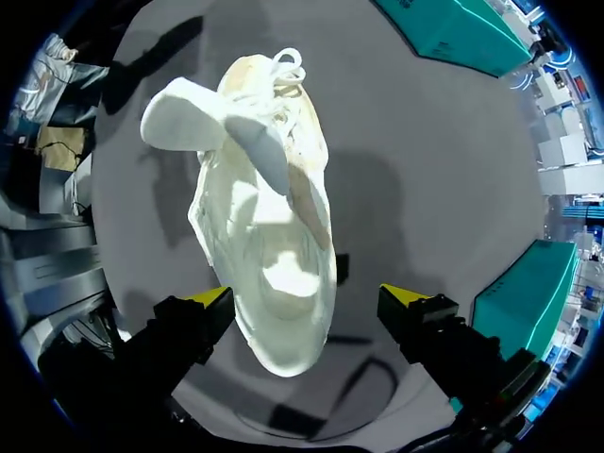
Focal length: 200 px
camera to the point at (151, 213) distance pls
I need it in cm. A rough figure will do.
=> About 21 centimeters.
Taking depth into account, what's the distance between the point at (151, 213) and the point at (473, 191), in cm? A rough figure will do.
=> Close to 45 centimeters.
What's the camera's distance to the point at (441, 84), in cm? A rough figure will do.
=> Looks like 21 centimeters.
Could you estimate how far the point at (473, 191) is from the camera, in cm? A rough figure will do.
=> The depth is 22 centimeters.
